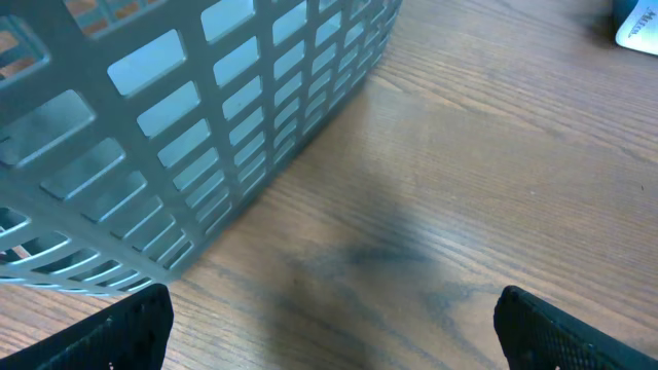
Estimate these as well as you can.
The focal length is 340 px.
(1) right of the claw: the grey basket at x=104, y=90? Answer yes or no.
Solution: No.
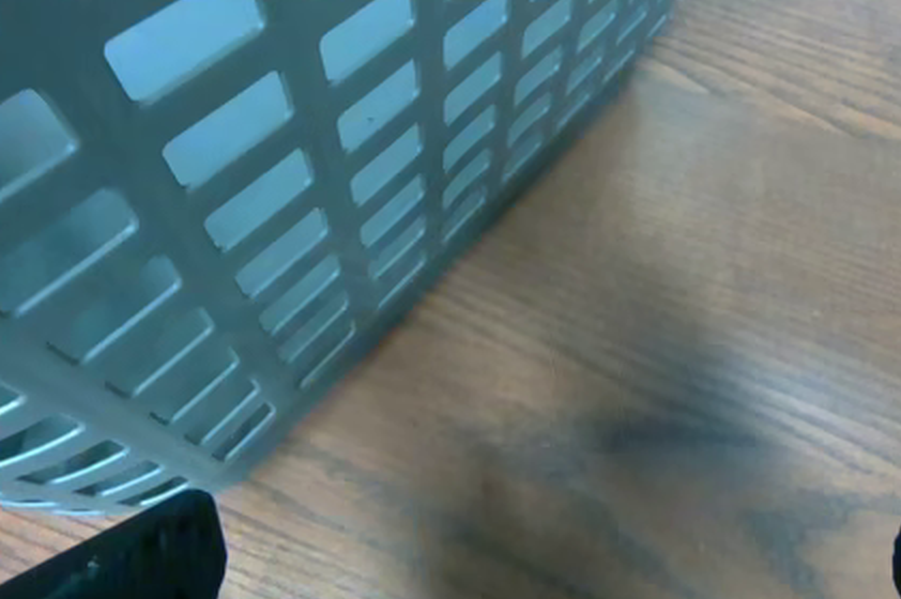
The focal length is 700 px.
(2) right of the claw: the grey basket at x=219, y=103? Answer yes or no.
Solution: No.
